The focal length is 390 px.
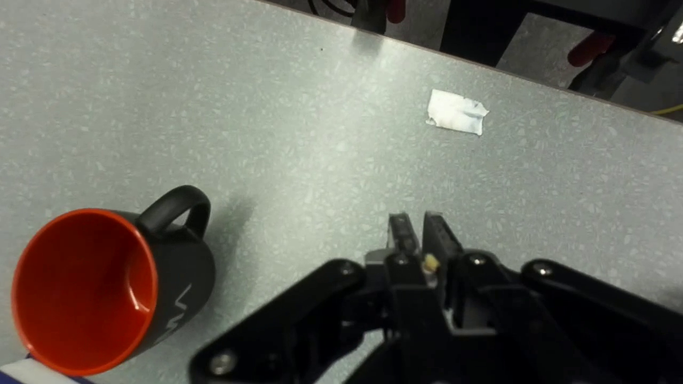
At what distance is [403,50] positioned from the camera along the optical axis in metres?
0.288

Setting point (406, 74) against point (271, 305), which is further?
point (406, 74)

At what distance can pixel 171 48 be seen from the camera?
0.318m

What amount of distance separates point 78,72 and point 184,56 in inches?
3.79

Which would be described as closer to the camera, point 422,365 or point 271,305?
point 422,365

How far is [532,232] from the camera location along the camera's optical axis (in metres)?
0.261

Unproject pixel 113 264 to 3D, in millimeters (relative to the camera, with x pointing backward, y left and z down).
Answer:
(-258, 152, 47)

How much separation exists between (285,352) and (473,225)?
0.205 metres

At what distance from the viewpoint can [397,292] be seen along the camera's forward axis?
0.338 ft

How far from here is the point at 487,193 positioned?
0.269 m

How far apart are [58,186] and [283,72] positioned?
0.677 feet

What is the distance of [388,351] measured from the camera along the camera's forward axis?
0.090 meters

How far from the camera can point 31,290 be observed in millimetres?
209

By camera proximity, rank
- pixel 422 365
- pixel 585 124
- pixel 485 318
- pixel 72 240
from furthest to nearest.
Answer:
pixel 585 124
pixel 72 240
pixel 485 318
pixel 422 365

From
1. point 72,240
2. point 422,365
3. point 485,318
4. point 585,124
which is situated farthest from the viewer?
point 585,124

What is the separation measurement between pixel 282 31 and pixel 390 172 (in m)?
0.140

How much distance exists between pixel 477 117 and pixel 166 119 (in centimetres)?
23.8

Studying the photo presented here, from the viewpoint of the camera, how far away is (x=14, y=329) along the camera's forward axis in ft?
1.022

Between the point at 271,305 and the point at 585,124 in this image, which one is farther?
the point at 585,124

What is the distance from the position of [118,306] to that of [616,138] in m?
0.346

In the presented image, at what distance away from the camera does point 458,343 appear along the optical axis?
8.8 centimetres

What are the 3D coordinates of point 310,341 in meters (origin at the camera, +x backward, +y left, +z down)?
(-0.102, 0.009, 0.039)

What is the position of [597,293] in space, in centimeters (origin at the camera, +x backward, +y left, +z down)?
(-10.7, -7.0, 2.8)
